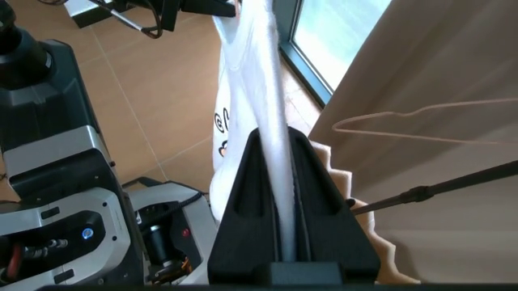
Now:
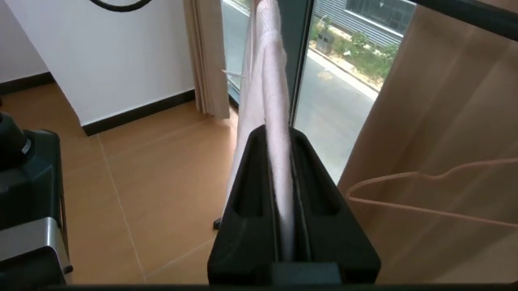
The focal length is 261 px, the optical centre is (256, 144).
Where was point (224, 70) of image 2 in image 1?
out of view
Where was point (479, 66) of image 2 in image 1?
out of view
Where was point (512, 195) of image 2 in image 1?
[477, 115]
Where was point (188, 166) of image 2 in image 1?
[189, 65]
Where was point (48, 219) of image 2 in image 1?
[88, 127]
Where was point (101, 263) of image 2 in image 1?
[119, 152]
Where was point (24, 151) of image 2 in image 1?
[48, 65]
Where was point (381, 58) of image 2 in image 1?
out of view
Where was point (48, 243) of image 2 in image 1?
[93, 146]
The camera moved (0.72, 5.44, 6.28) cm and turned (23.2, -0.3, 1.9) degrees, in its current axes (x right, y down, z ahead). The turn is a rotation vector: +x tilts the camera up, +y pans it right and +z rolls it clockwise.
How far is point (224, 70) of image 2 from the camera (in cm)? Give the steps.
Same point in image 1: out of view, so can't triangulate
Estimated depth ≈ 167.1 cm
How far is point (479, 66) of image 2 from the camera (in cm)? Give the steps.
Same point in image 1: out of view, so can't triangulate
Estimated depth ≈ 47.5 cm
